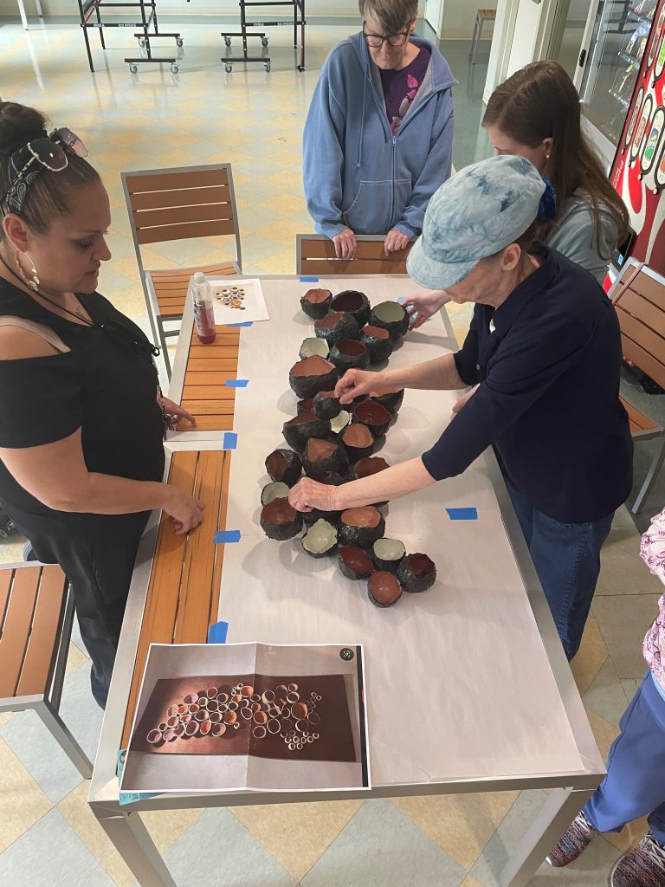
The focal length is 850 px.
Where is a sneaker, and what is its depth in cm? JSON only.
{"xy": [571, 842], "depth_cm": 208.3}
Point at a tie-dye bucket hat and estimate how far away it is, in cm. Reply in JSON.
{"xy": [475, 218], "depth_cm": 153.5}
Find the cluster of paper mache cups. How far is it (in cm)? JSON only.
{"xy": [343, 446], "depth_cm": 202.0}
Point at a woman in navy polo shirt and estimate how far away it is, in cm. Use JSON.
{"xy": [517, 379], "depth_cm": 163.4}
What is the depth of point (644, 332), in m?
2.866
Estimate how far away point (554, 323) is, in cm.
161.2
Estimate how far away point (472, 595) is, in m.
1.804
